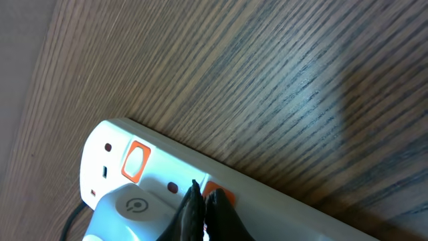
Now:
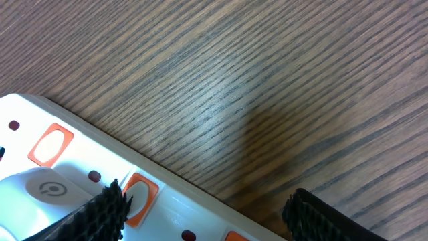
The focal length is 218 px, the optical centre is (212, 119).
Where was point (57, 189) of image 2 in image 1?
[140, 204]
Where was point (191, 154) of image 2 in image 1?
[265, 154]
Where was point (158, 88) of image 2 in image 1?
[217, 88]
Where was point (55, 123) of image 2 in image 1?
[135, 141]
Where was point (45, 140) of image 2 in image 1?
[130, 158]
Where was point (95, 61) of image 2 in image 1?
[158, 76]
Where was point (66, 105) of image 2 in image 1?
[143, 122]
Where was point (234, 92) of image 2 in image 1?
[303, 74]
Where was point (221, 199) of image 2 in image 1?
[309, 202]
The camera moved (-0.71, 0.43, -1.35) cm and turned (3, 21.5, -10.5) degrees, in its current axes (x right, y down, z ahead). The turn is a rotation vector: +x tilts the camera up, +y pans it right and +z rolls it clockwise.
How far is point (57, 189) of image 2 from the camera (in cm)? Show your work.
Same point in image 1: (140, 204)
Lens distortion: small
Corrected for the turn = (140, 204) rotated by (-3, -21.5, 10.5) degrees = (6, 214)
Parallax in x = 6 - 57 = -51 px
Pixels from centre = 6 - 212 = -206 px
Depth = (focal length * move right - pixels from centre * move ahead) / parallax = (218 * (-0.71) - (-206) * (-1.35)) / (-51) = (-154.78 - 278.1) / (-51) = -432.88 / (-51) = 8.5 cm
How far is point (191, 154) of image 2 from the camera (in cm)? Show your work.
Same point in image 1: (265, 154)
Lens distortion: small
Corrected for the turn = (265, 154) rotated by (-3, -21.5, 10.5) degrees = (174, 167)
Parallax in x = 174 - 191 = -17 px
Pixels from centre = 174 - 212 = -38 px
Depth = (focal length * move right - pixels from centre * move ahead) / parallax = (218 * (-0.71) - (-38) * (-1.35)) / (-17) = (-154.78 - 51.3) / (-17) = -206.08 / (-17) = 12.1 cm
